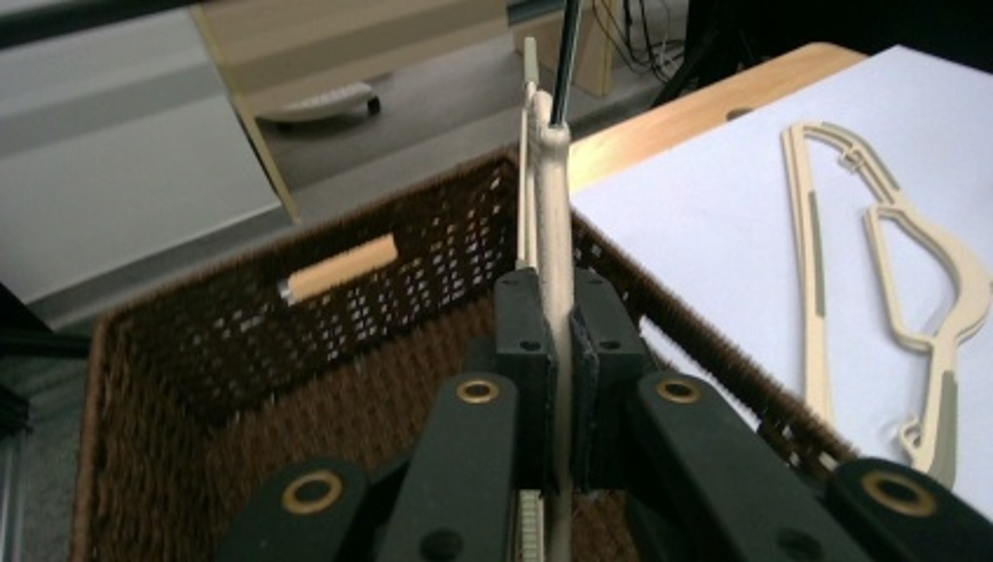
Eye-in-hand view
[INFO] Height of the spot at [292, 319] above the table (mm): 67
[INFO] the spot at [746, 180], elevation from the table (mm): 0
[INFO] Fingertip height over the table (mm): 223
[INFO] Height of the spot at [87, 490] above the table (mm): 125
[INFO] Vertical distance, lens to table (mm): 311
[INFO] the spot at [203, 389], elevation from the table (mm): 46
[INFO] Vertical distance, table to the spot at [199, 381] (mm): 54
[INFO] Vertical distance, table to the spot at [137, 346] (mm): 102
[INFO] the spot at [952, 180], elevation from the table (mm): 0
